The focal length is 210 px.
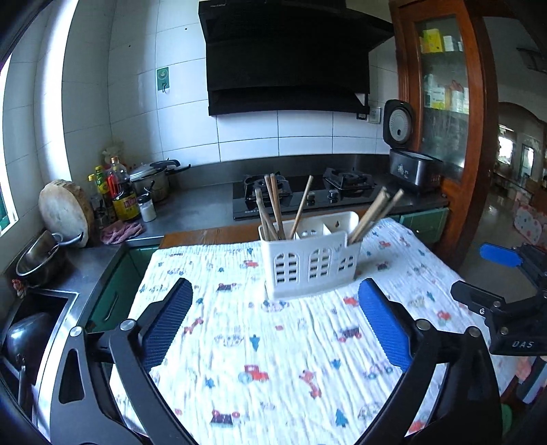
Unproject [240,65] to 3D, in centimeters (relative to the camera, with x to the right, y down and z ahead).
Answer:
(-17.2, -74.5, 79.9)

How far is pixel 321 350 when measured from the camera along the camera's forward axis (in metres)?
0.291

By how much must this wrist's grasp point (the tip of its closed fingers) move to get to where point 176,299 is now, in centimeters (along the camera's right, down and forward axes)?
(-4.8, 0.3, -4.0)

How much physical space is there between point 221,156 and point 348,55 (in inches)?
36.30

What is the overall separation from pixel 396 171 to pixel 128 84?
1574 mm

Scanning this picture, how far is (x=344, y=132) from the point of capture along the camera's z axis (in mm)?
1145

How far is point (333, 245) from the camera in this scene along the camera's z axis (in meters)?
0.359

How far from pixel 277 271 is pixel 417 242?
460mm

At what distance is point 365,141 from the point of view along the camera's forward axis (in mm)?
1193

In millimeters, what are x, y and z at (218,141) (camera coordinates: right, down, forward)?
(-312, -426, 1052)

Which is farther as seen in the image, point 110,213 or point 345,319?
point 110,213

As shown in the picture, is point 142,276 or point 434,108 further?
point 434,108

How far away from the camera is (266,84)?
2.862ft

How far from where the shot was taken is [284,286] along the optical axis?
0.388 metres

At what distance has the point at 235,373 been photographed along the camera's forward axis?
10.18 inches

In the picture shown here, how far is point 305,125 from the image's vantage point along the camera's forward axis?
3.585 feet

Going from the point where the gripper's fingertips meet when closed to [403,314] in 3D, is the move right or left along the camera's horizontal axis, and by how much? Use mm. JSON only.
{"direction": "right", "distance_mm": 55}

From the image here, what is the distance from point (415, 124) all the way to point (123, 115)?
69.21 inches

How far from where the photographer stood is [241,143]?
3.547 feet

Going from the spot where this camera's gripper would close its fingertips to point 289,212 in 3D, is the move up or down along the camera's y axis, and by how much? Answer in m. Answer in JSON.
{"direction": "up", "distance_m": 0.066}

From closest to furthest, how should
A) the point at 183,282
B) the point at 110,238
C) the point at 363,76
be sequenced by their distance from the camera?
1. the point at 183,282
2. the point at 110,238
3. the point at 363,76

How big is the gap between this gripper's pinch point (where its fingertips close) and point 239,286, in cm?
33.6

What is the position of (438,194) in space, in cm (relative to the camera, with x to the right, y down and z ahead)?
(91.6, -14.7, 92.3)

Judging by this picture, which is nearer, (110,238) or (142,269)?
(110,238)

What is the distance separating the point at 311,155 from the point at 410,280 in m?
0.916

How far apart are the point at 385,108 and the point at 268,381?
1279 mm

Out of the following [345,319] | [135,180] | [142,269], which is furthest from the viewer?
[135,180]
